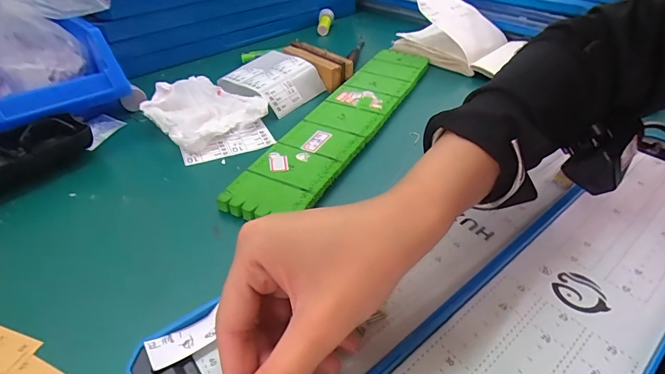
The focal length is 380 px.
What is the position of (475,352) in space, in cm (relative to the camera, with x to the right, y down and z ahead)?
(7.6, 8.8, 20.1)

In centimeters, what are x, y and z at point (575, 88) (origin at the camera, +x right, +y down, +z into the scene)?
(15.6, -6.3, 24.2)

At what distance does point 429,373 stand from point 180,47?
0.489 m

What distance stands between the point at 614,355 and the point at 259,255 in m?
0.194

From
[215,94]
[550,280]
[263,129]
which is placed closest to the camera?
[550,280]

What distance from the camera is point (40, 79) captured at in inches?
14.34

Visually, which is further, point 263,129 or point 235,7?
point 235,7

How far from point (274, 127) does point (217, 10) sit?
0.807 ft

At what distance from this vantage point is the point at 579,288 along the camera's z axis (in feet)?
0.759

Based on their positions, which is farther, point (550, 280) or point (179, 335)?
point (550, 280)

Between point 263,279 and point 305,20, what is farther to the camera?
point 305,20

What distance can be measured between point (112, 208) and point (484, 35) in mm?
514

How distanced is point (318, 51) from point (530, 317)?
14.78 inches

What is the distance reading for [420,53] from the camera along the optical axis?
1.697 feet

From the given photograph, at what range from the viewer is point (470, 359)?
0.198 m

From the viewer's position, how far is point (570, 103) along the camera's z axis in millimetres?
237

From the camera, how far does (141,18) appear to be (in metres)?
0.449

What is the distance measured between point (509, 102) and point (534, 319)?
12.7cm

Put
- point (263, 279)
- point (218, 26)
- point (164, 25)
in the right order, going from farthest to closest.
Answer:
1. point (218, 26)
2. point (164, 25)
3. point (263, 279)

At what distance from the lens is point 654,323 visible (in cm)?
21.3

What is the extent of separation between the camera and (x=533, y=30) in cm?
53.6

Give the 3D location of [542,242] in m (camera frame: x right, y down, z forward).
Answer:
(0.145, 0.038, 0.260)

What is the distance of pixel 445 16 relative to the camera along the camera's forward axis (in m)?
0.531
